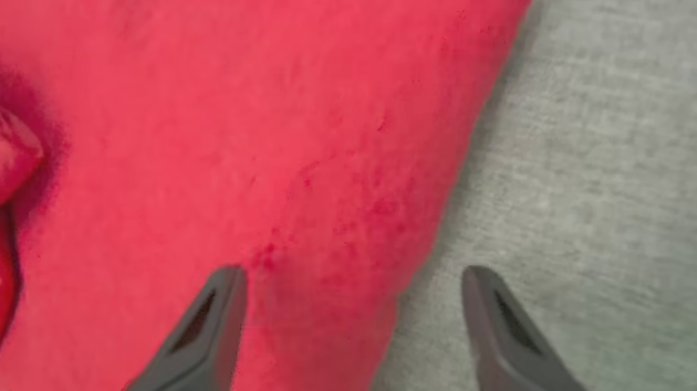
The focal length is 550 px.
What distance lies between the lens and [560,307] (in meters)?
0.118

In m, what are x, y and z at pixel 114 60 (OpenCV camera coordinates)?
(-0.063, -0.036, 0.150)

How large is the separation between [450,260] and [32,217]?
0.125m

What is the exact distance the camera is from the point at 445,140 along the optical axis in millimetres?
115

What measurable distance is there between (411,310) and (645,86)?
0.070 m

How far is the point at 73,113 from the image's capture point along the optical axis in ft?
0.515

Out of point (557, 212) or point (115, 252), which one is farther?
point (115, 252)

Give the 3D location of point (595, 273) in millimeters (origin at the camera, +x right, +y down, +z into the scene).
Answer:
(52, 17, 115)

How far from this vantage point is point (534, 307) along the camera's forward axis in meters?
0.120

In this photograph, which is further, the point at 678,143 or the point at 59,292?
the point at 59,292

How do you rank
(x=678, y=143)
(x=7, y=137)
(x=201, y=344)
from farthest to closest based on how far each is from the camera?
(x=7, y=137) → (x=678, y=143) → (x=201, y=344)

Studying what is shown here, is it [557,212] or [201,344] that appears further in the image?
[557,212]

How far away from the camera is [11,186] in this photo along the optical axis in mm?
150

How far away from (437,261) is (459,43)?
4.9 cm

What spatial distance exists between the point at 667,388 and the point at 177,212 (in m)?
0.120

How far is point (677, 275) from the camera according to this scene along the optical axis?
108mm

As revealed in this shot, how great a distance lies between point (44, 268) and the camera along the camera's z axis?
16.0 cm

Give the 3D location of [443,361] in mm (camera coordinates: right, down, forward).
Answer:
(23, 40, 129)

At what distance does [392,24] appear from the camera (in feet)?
0.384

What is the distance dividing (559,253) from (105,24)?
0.130m

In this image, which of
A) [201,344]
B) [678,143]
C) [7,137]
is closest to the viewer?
[201,344]

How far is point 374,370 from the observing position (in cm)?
13.3
